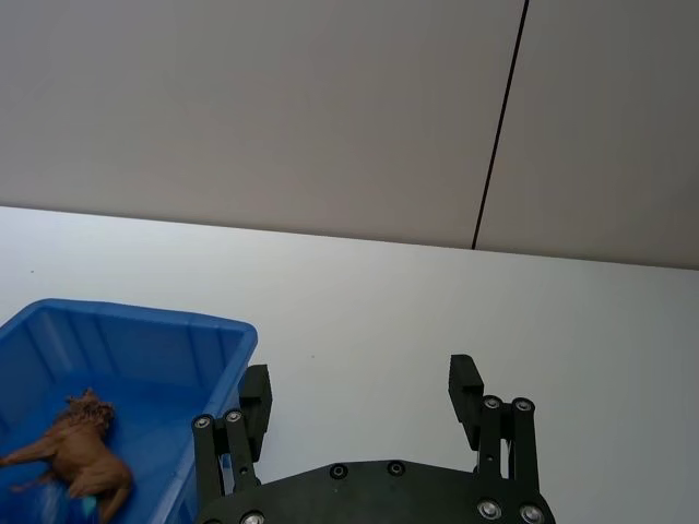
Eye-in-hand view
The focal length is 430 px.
Query: Depth estimate for the brown doll near <81, 453>, please.
(1) 58.3 cm
(2) 27.3 cm
(3) 12.8 cm
Result: 2
Query: Depth estimate for the surface at <358, 255>, please.
(1) 32.8 cm
(2) 53.6 cm
(3) 87.4 cm
(4) 142.5 cm
Result: 2
Query: Depth estimate for the surface at <211, 371>, please.
(1) 63.8 cm
(2) 17.9 cm
(3) 33.8 cm
Result: 3
Query: Depth estimate for the surface at <433, 55>, please.
(1) 45.1 cm
(2) 30.8 cm
(3) 65.8 cm
Result: 1
Query: Depth estimate for the surface at <186, 507>, please.
(1) 23.2 cm
(2) 50.8 cm
Result: 1
Query: Depth estimate for the surface at <452, 353>, please.
(1) 99.2 cm
(2) 63.3 cm
(3) 40.4 cm
Result: 3
